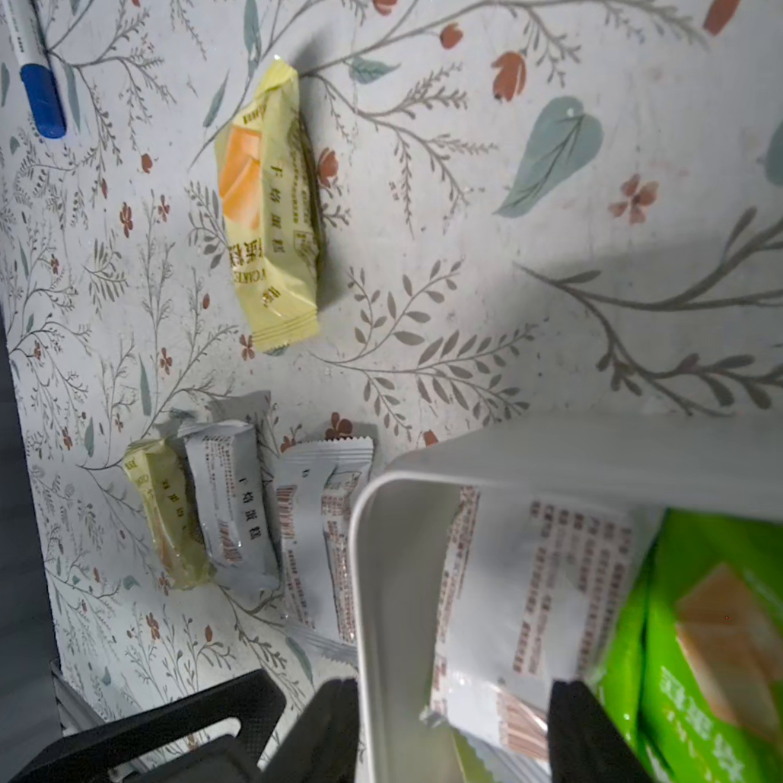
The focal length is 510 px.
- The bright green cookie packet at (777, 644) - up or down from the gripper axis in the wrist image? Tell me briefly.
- In the picture, up.
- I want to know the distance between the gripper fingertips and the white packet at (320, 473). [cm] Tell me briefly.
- About 11.6 cm.
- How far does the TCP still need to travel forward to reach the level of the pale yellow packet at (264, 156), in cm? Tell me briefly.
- 13.1 cm.
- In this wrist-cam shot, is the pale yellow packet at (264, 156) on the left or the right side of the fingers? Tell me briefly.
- Left, I think.
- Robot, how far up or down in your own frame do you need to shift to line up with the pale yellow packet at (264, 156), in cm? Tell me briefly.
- A correction of 8.3 cm up.
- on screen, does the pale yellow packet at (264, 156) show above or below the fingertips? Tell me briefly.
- In the picture, the pale yellow packet at (264, 156) is above the fingertips.
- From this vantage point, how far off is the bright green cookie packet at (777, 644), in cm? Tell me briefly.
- Looks like 8.0 cm.
